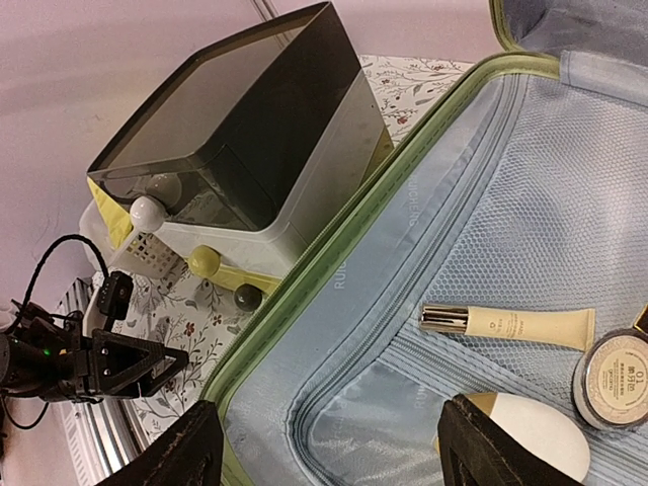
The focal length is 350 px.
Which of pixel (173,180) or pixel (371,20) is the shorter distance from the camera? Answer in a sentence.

In the comparison between pixel (173,180) and pixel (371,20), the closer to the camera is pixel (173,180).

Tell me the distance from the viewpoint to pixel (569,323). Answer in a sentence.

From the viewpoint of this photo, pixel (569,323) is 181 mm away.

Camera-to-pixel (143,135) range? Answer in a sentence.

The distance between the camera and pixel (143,135) comes out to 266 mm.

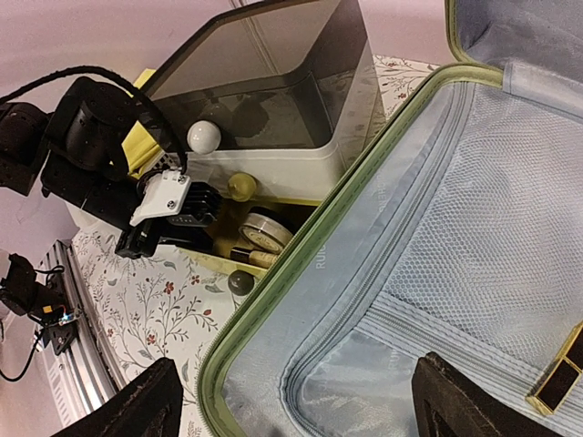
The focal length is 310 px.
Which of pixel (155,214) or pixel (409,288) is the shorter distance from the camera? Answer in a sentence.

In the comparison between pixel (155,214) and pixel (409,288), the closer to the camera is pixel (409,288).

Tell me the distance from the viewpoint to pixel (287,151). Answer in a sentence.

From the viewpoint of this photo, pixel (287,151) is 251 mm away.

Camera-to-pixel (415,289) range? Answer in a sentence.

The distance between the camera and pixel (415,289) comes out to 214 mm.

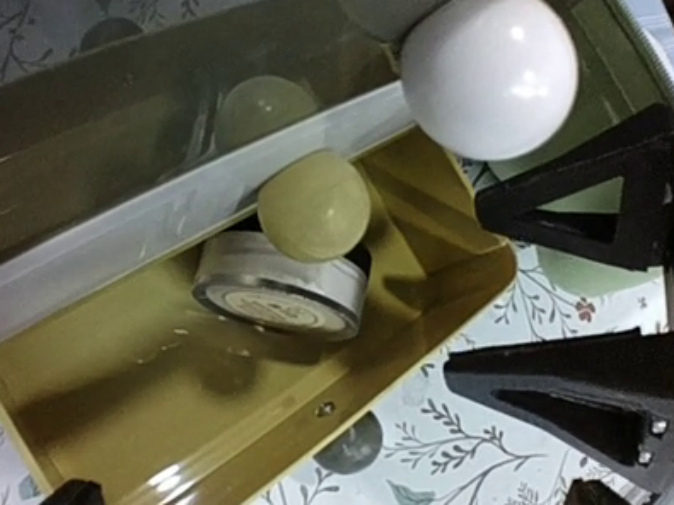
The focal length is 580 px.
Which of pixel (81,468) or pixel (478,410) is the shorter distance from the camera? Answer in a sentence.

In the comparison between pixel (81,468) and pixel (478,410), the closer to the camera is pixel (81,468).

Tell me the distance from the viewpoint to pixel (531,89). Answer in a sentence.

From the viewpoint of this photo, pixel (531,89) is 80 mm away.

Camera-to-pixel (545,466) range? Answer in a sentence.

The distance between the camera and pixel (545,466) comes out to 298 mm.

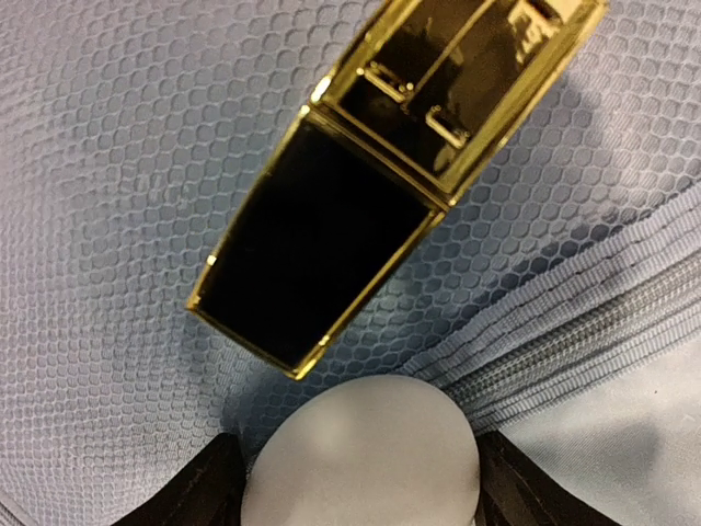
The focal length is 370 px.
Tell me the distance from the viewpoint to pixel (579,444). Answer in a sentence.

From the viewpoint of this photo, pixel (579,444) is 75 mm away.

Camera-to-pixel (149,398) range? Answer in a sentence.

The distance between the camera and pixel (149,398) comes out to 85 mm.

